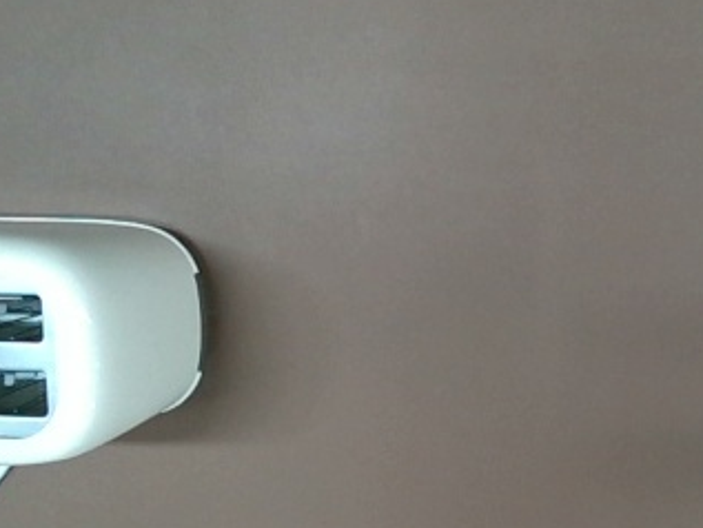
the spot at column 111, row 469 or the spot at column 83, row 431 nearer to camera the spot at column 83, row 431
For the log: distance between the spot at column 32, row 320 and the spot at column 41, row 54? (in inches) 8.7 inches
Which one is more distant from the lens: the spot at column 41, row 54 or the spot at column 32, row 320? the spot at column 41, row 54
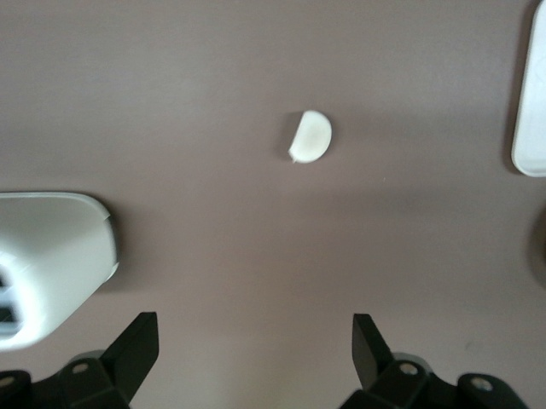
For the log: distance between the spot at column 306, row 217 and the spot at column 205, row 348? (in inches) 10.7 inches
